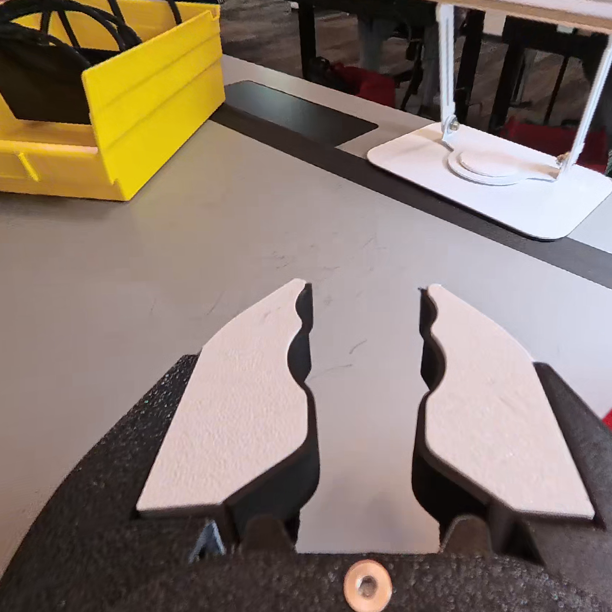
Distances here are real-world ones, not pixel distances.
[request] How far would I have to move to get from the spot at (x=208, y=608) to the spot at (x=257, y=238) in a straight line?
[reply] 29.6cm
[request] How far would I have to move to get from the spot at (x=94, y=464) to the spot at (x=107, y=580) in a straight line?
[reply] 2.1cm
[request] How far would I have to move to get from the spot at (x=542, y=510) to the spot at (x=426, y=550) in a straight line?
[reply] 12.6cm
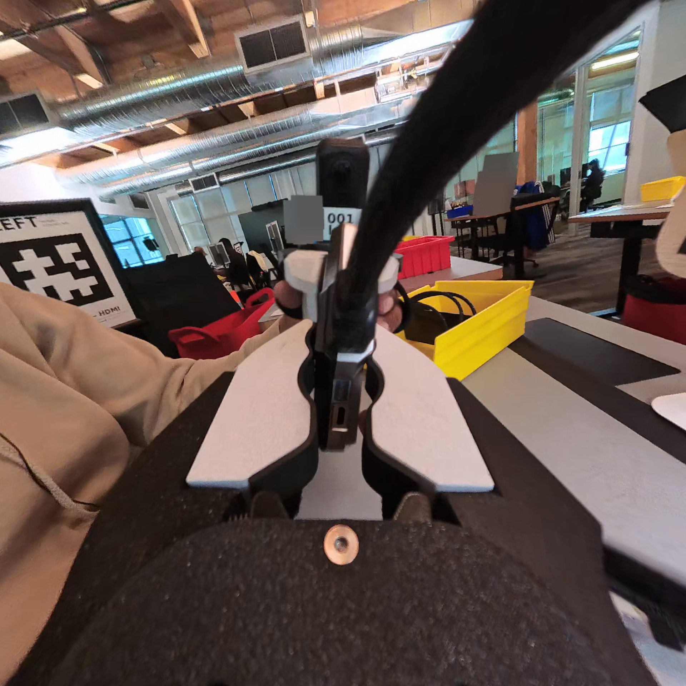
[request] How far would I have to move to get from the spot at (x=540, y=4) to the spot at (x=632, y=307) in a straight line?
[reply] 238.9cm
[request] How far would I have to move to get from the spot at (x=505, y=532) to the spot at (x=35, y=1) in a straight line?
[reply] 465.9cm
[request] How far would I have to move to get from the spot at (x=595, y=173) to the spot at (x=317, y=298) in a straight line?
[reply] 642.7cm
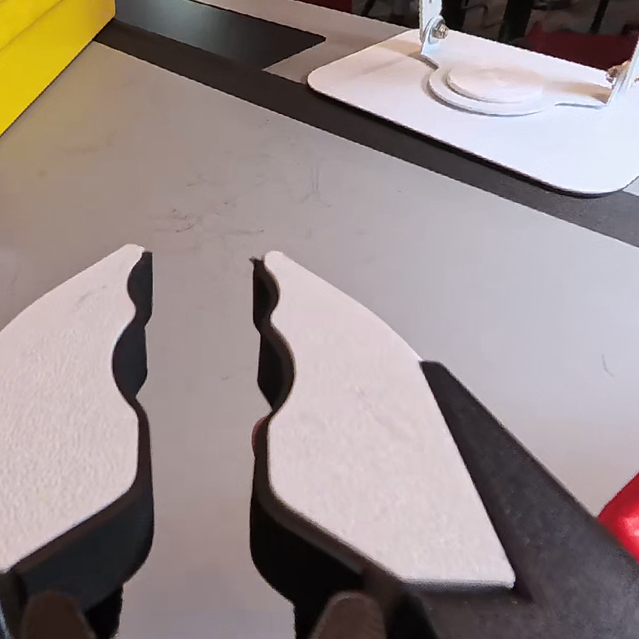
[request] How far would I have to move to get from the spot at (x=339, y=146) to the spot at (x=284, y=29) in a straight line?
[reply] 21.9cm
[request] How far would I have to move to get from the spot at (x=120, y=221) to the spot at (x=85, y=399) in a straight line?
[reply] 24.5cm
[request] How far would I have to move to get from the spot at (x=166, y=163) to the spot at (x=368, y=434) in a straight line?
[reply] 30.4cm
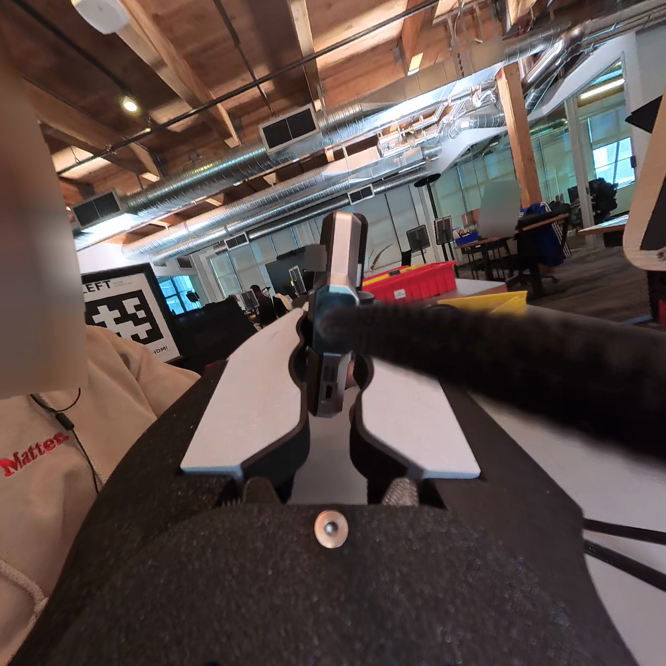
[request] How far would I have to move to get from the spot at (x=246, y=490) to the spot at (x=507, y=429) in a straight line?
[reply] 38.5cm
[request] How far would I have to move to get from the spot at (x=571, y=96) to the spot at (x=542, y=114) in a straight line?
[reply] 46.2cm
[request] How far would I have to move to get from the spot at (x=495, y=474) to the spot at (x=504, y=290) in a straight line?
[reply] 94.5cm
